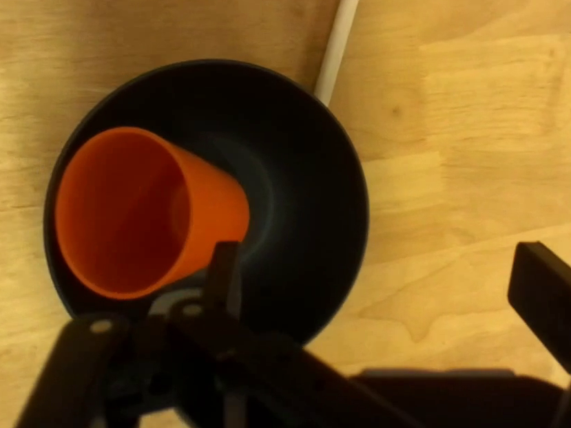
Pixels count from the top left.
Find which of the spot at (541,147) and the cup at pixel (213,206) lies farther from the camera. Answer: The spot at (541,147)
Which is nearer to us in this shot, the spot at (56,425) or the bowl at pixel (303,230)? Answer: The spot at (56,425)
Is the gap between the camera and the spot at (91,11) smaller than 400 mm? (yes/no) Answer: Yes
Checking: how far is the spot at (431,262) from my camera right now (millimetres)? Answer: 393 mm
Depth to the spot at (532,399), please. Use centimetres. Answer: 9.0 cm
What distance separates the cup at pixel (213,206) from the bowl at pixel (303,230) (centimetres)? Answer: 9.6 cm
